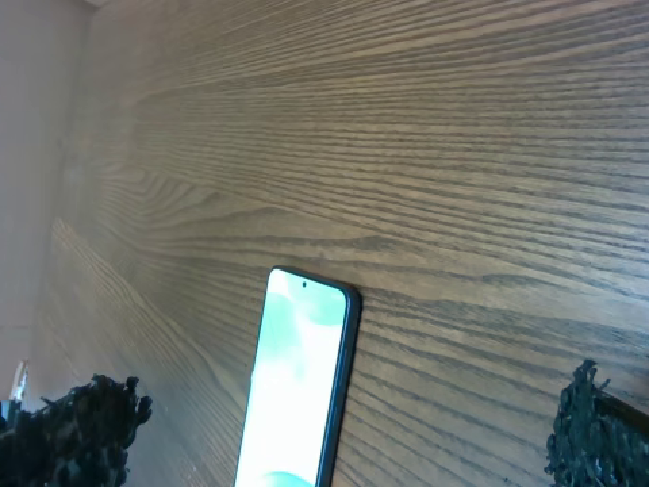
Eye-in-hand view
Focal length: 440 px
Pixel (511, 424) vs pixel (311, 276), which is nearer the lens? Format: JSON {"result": "pixel (511, 424)"}
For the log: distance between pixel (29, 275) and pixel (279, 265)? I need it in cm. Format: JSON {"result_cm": 83.4}
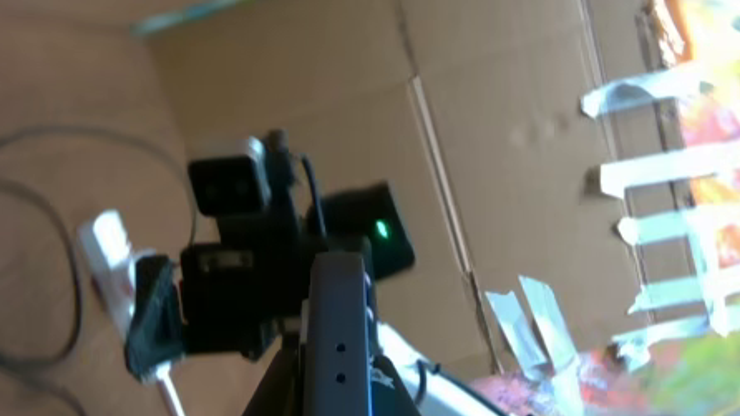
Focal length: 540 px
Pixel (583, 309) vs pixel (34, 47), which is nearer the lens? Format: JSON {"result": "pixel (34, 47)"}
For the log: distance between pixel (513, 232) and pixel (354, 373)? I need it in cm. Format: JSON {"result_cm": 99.0}
